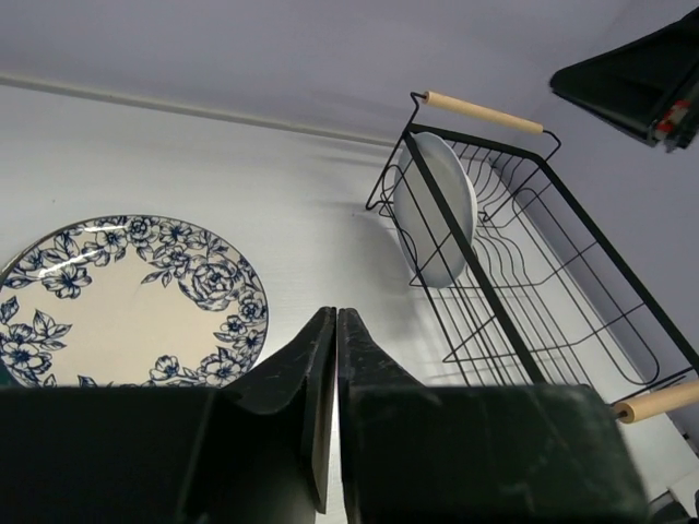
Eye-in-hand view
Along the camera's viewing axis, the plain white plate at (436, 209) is 55.0 cm out.
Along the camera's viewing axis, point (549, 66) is 86.6 cm out.
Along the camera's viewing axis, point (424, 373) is 53.1 cm out.
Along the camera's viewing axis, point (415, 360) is 53.8 cm out.
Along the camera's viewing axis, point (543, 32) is 79.3 cm out.
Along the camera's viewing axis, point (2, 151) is 46.1 cm out.
